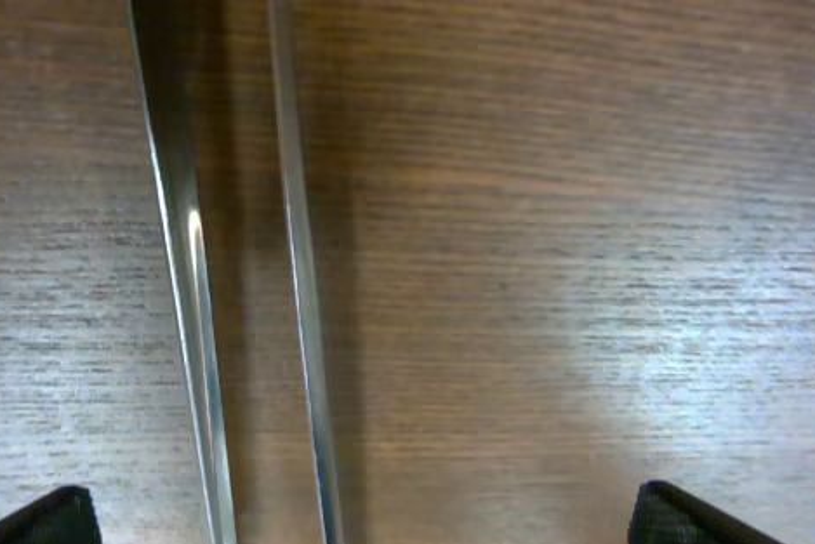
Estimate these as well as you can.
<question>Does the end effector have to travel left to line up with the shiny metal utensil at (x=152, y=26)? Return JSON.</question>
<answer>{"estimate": true}</answer>
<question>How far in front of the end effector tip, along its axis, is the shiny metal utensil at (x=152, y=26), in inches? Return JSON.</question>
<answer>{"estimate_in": 1.6}</answer>
